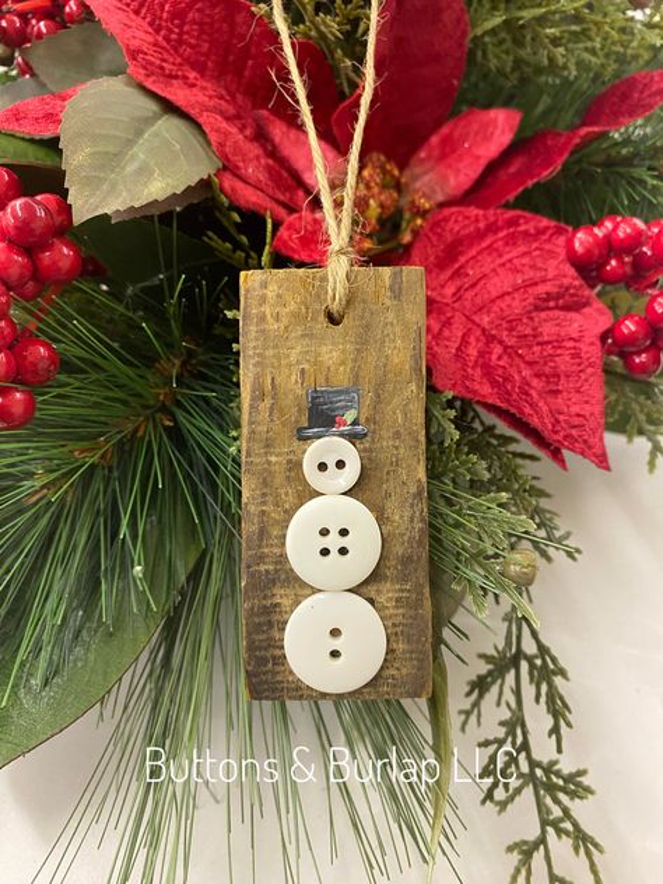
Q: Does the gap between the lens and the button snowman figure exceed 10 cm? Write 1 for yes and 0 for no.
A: 1
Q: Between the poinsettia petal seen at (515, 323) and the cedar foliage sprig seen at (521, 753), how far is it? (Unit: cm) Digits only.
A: 11.2
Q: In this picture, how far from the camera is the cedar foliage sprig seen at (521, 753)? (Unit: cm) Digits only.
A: 32.1
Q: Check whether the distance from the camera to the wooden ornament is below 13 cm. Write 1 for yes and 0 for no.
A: 0
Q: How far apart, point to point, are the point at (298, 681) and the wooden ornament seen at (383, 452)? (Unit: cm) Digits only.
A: 5.1
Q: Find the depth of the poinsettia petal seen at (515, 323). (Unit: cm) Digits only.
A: 27.9
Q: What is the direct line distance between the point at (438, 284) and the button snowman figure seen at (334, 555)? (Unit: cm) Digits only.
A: 6.9
